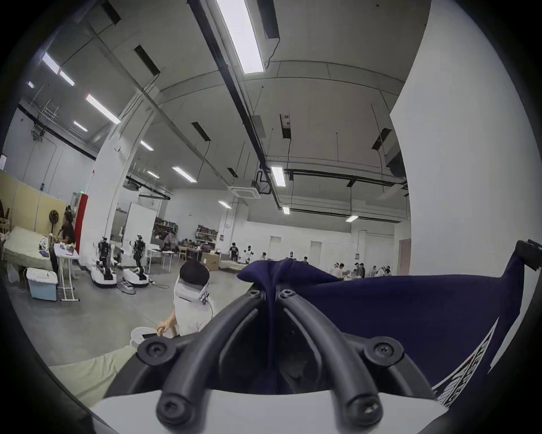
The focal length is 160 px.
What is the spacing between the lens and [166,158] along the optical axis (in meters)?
7.024

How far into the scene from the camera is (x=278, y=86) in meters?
3.186

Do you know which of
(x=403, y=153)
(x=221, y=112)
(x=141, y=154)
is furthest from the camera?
(x=141, y=154)

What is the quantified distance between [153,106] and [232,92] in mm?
2525

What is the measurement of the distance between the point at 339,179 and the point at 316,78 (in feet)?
19.446

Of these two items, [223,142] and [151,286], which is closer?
[151,286]

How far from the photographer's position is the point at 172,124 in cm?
338.7

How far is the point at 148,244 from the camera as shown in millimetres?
4047

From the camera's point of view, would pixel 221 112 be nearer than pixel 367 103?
No

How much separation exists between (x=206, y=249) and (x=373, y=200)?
32.902ft

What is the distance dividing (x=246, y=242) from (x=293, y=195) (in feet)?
13.143

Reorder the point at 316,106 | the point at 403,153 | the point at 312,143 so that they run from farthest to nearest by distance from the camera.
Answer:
the point at 312,143 > the point at 316,106 > the point at 403,153

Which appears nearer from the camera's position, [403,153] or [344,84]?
[403,153]

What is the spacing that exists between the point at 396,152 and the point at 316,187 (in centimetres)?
638.3

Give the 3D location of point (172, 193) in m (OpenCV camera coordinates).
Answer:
(-6.919, -1.714, 9.839)

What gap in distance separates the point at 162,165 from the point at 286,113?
7.840 metres

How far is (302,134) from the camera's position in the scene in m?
4.916

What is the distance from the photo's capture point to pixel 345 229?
817.5cm

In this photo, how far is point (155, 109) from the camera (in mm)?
2710

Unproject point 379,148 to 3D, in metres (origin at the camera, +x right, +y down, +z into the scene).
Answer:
(3.845, -2.442, 4.523)

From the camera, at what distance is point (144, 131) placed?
3139 mm

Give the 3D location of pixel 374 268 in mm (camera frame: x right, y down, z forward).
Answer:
(5698, 2778, 7386)

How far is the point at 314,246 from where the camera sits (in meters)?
8.159
